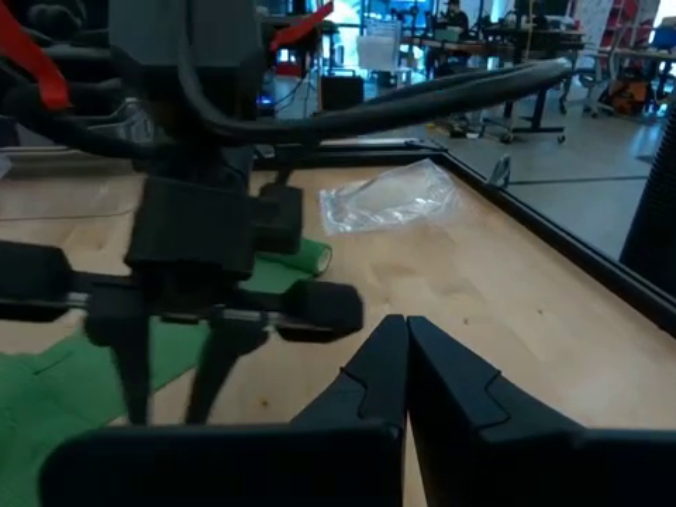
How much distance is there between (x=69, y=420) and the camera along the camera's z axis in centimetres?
27.2

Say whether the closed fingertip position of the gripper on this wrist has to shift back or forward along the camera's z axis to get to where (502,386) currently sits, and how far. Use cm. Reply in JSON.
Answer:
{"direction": "back", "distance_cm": 4.0}

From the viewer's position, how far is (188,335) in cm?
34.3

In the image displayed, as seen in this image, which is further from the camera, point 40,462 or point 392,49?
point 392,49

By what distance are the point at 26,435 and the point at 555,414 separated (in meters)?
0.298

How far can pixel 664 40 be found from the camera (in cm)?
491.9

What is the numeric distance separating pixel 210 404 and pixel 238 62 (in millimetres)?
158

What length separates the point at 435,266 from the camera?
448 mm

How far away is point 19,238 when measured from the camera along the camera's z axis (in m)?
0.481

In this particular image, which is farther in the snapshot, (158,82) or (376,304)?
(376,304)

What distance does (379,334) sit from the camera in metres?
0.093

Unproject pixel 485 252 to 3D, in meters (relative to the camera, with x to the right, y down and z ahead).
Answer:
(0.157, -0.001, 0.479)

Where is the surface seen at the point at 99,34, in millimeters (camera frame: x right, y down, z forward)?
(-544, -501, 1067)

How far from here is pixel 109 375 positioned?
0.307m

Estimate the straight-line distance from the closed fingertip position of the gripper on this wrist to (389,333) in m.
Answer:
0.018

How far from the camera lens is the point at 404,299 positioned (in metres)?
0.395

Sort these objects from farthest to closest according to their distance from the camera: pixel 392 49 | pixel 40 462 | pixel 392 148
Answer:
pixel 392 49 > pixel 392 148 > pixel 40 462

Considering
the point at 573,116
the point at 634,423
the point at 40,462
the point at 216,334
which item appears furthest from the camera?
the point at 573,116

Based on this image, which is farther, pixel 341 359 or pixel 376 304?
pixel 376 304

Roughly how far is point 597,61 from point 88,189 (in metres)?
6.092

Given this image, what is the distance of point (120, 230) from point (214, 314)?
338mm

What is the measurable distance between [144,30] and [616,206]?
3369 mm

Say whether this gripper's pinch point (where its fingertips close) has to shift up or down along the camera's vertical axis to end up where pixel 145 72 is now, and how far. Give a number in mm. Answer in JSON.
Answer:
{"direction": "up", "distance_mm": 88}

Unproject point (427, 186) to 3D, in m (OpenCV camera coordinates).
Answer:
(0.110, -0.082, 0.555)

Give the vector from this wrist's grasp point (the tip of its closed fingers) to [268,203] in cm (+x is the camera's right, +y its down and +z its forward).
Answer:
(-4.6, -4.1, 9.3)

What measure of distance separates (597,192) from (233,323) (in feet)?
11.543

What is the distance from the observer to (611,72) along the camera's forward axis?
5136mm
